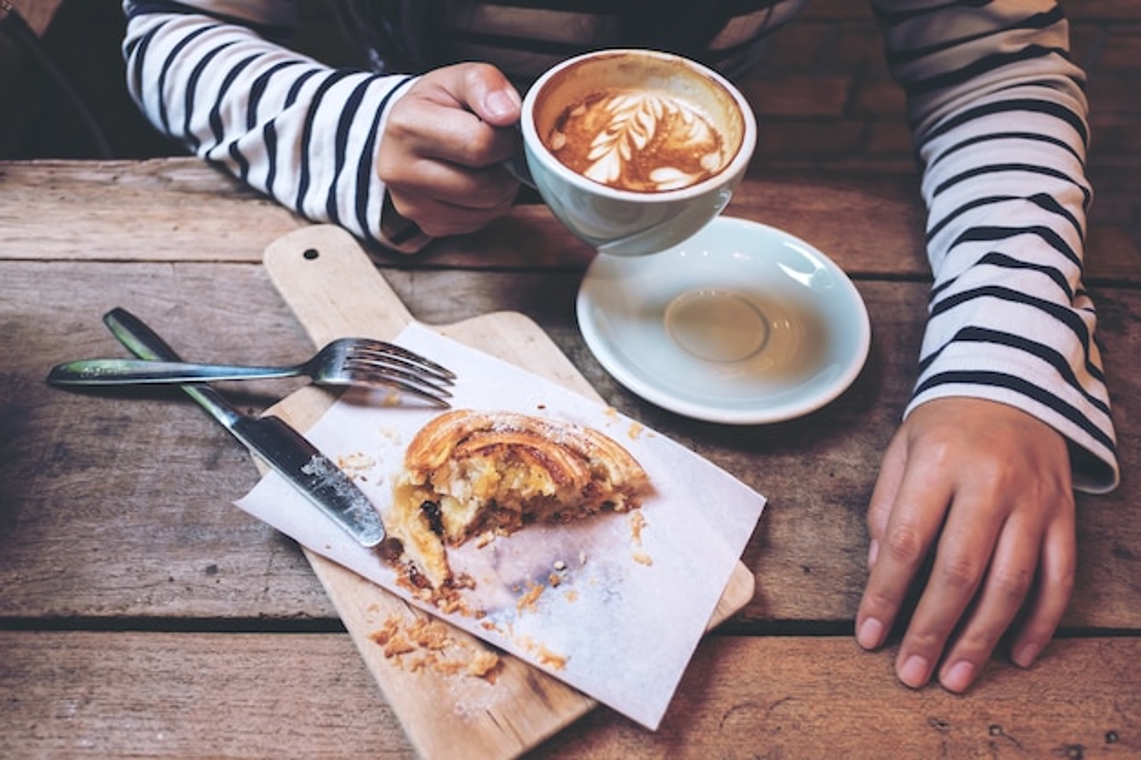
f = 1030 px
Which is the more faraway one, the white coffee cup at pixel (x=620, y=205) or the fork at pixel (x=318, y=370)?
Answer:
the fork
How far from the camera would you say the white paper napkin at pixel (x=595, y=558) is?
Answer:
45.7 cm
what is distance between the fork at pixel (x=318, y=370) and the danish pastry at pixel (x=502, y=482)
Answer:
11.6 cm
